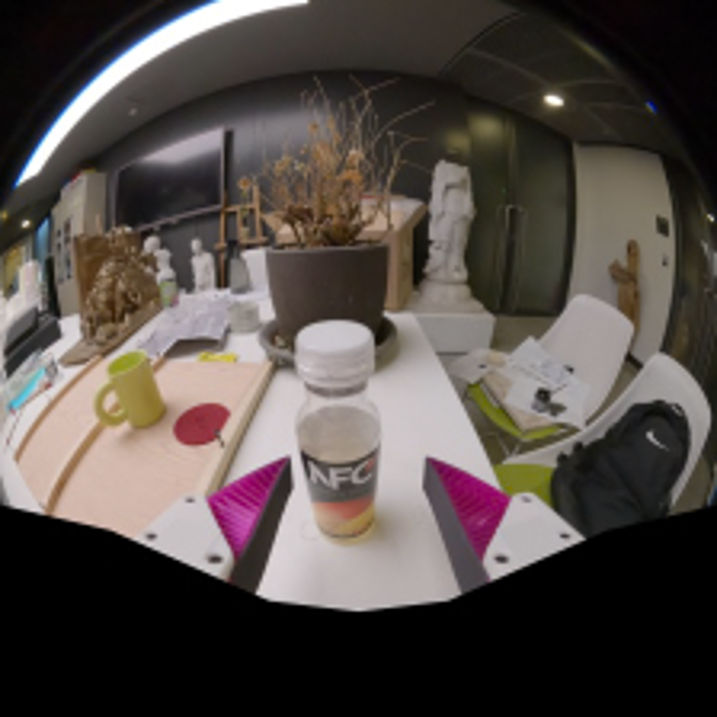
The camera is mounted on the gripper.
If you measured from the camera, would the dark pot near (328, 289) or the white chair near (580, 360) be closer?
=> the dark pot
Estimate the real-world distance between the white statue near (452, 225) and the white chair near (580, 360). Measure in inches.
=> 57.9 in
What distance is the white statue near (452, 225) from the camera at, in inches?
=> 74.3 in
Could you estimate how far the spot at (468, 196) is from the camera, in inches?
=> 70.2 in
Let me know the depth of the yellow-green mug near (129, 392). Measure in inches.
=> 11.3 in
Tell me the distance from the viewpoint to the white table near (401, 401). Measure in inches.
=> 15.8 in
Say which is more distant from the camera: the spot at (529, 324) or the spot at (142, 481).
=> the spot at (529, 324)
From the camera's point of view, is the spot at (404, 491) more than 16 in away?
=> no
